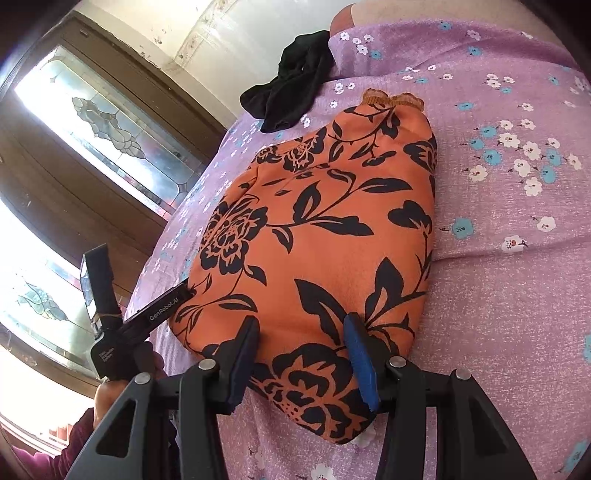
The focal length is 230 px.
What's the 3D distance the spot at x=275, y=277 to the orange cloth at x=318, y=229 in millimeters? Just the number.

40

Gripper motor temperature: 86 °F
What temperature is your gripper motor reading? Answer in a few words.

86 °F

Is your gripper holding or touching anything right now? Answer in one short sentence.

Your gripper's jaws are at the near edge of the orange and black floral cloth, but they don't clearly have a hold of it.

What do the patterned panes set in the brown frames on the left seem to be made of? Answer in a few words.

Decorative leaded glass

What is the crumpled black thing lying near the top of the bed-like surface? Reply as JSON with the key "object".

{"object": "crumpled black cloth or garment"}

